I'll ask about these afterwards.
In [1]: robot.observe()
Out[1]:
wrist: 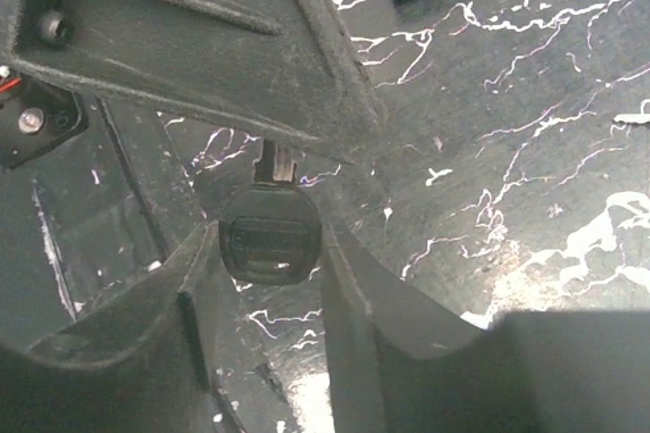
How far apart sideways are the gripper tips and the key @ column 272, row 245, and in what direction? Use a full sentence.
The side-to-side move that centers the gripper on the key @ column 272, row 245 is 0.6cm right.

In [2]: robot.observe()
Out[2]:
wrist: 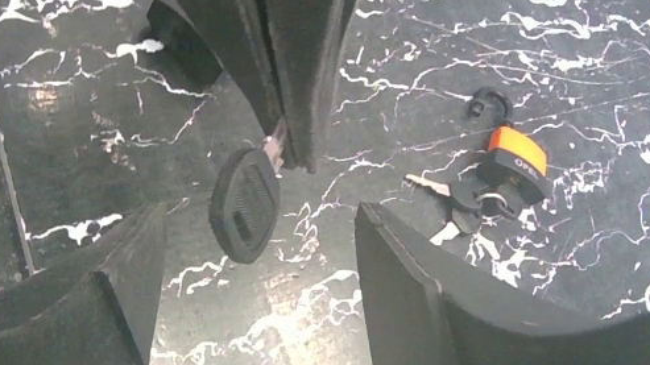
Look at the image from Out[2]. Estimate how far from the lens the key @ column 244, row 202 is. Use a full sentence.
The estimated depth of the key @ column 244, row 202 from the camera is 14.6cm.

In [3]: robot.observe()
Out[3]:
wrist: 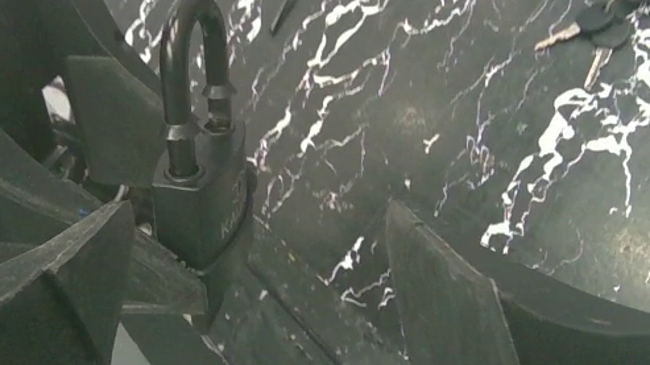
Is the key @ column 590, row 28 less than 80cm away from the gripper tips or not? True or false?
true

